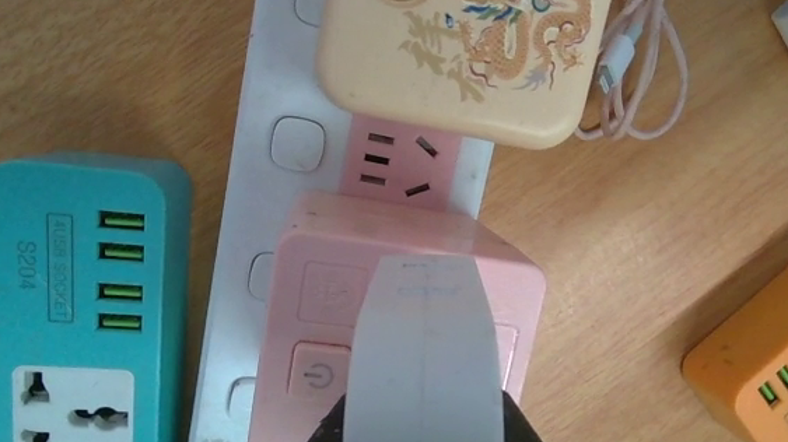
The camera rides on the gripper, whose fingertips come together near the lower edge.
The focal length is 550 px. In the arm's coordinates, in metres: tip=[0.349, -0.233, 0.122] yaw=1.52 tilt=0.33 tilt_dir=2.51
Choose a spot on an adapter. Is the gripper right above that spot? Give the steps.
Adapter: at (86, 231)
Spot straight below the gripper: (370, 266)
Offset right in the image ≈ -0.083 m
Offset up in the image ≈ 0.021 m
Image right, in the arm's axes = (cos(yaw), sin(yaw)) = (cos(1.52), sin(1.52)) = (0.051, 0.999)
Image up, in the arm's axes = (-sin(yaw), cos(yaw)) = (-0.999, 0.051)
Move = offset right × image right + offset up × image up = -0.083 × (0.051, 0.999) + 0.021 × (-0.999, 0.051) = (-0.025, -0.082) m
New position = tip + move = (0.349, -0.233) + (-0.025, -0.082) = (0.324, -0.315) m
Distance to move = √((-0.025)² + (-0.082)²) = 0.086 m
Lined up (within 0.02 m)? 0.086 ≥ 0.02, so no
